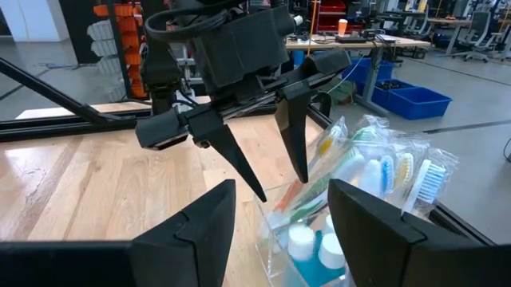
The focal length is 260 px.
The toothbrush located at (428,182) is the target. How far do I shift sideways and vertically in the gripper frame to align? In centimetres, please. It's 10.9 cm to the right and 3.2 cm down.
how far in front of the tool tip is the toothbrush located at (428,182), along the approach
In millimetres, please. Still 62 mm.
